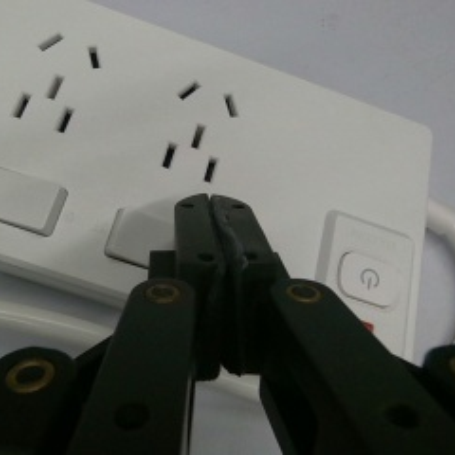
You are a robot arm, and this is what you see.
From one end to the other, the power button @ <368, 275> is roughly 1.8 cm.
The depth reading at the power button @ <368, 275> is 11.6 cm.
